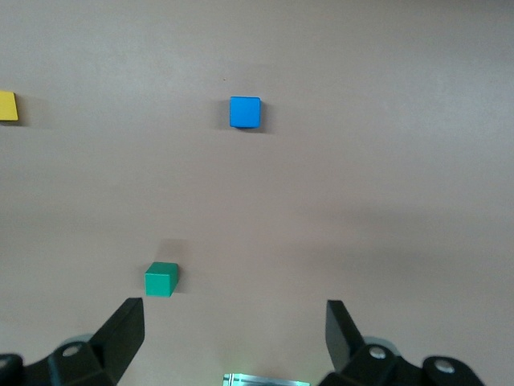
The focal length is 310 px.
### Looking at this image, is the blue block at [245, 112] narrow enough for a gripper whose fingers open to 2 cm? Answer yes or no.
no

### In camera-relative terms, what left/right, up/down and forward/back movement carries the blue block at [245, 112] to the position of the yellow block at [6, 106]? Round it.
left 43 cm, up 2 cm, forward 3 cm

